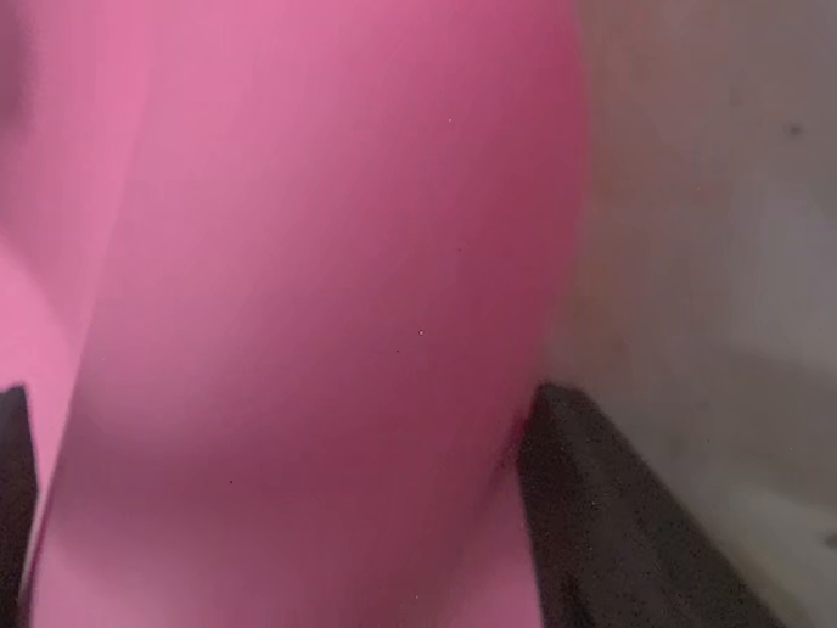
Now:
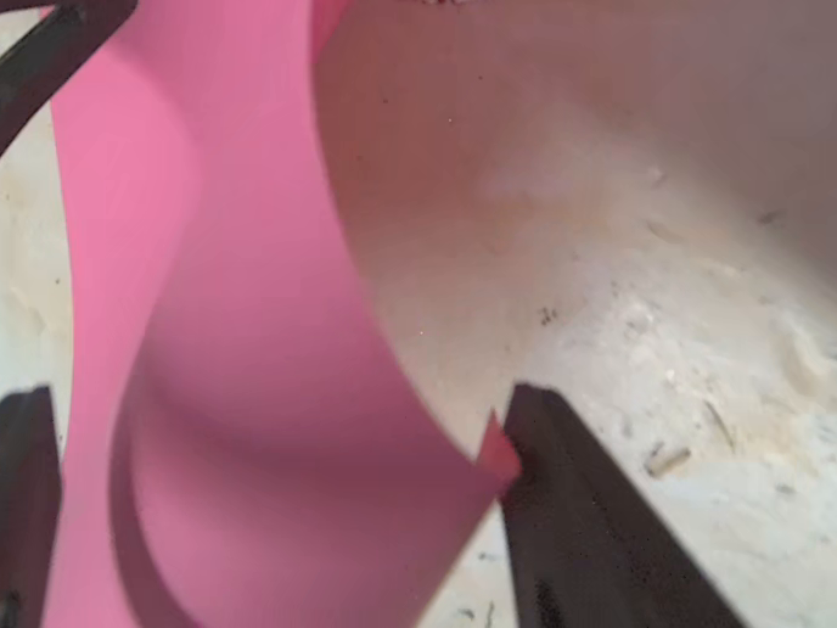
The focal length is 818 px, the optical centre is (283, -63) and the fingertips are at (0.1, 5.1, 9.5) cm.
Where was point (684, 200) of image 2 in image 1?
[710, 502]
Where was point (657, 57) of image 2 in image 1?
[666, 277]
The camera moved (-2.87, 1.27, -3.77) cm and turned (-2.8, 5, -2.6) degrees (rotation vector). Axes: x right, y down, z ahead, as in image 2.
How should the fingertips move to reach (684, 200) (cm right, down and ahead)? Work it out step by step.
In image 1: (710, 502)
Lens distortion: small
With the camera's turn undone = (710, 502) rotated by (2.8, -5, 2.6) degrees = (588, 441)
Shift in y = 441 - 200 = 241 px
Pixels from centre = 441 - (-63) = 504 px
Depth = (focal length * move down - pixels from centre * move ahead) / shift = (818 * 1.27 - 504 * (-3.77)) / 241 = (1038.86 - (-1900.08)) / 241 = 2938.94 / 241 = 12.2 cm
Right of the camera ~ 6.0 cm
Down from the camera ~ 3.6 cm
Offset = (right, down, depth) - fingertips = (6.0, 3.6, 12.2) - (0.1, 5.1, 9.5) = (5.9, -1.5, 2.7) cm
Between the fingers? no
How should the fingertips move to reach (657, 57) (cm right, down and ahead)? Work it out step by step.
In image 1: (666, 277)
Lens distortion: small
With the camera's turn undone = (666, 277) rotated by (2.8, -5, 2.6) degrees = (562, 235)
Shift in y = 235 - 57 = 178 px
Pixels from centre = 235 - (-63) = 298 px
Depth = (focal length * move down - pixels from centre * move ahead) / shift = (818 * 1.27 - 298 * (-3.77)) / 178 = (1038.86 - (-1123.46)) / 178 = 2162.32 / 178 = 12.1 cm
Right of the camera ~ 5.5 cm
Down from the camera ~ 1.6 cm
Offset = (right, down, depth) - fingertips = (5.5, 1.6, 12.1) - (0.1, 5.1, 9.5) = (5.4, -3.5, 2.6) cm
Between the fingers? no
